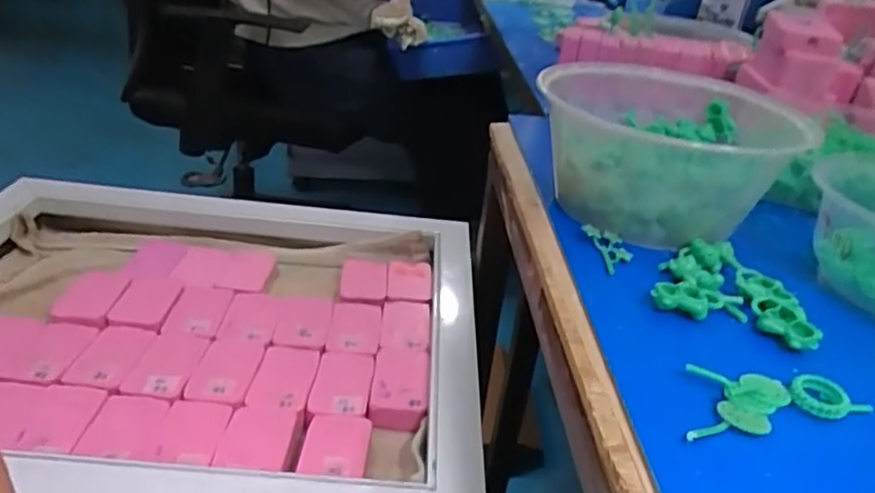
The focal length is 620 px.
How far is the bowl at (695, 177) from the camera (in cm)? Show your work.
Edges: (536, 82), (823, 138)
Actual size ≈ 19.2 cm
Size in the image = √((823 - 536)² + (138 - 82)²) = 292 px
Depth = focal length · actual size / size in the image = 620 · 19.2 / 292 = 40.8 cm
